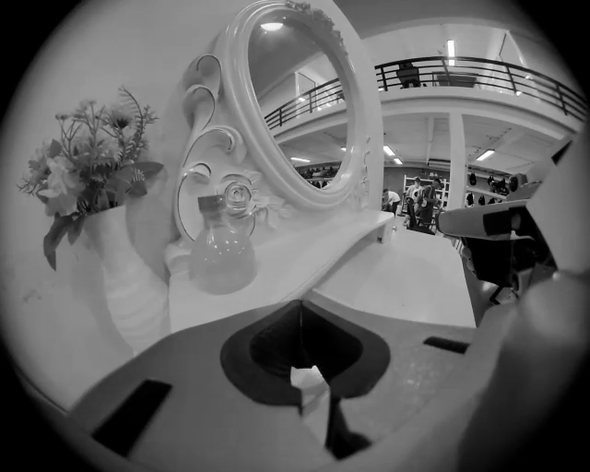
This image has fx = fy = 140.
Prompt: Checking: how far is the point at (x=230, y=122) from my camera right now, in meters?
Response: 0.159 metres

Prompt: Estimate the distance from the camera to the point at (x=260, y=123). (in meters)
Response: 0.182 metres

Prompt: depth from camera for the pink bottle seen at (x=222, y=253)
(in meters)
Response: 0.137 metres

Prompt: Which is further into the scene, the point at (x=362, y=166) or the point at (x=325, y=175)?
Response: the point at (x=325, y=175)

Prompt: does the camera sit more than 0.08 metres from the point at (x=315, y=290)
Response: yes

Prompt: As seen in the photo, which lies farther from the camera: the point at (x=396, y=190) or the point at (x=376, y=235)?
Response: the point at (x=396, y=190)

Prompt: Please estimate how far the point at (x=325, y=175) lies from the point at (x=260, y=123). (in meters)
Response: 3.545 metres

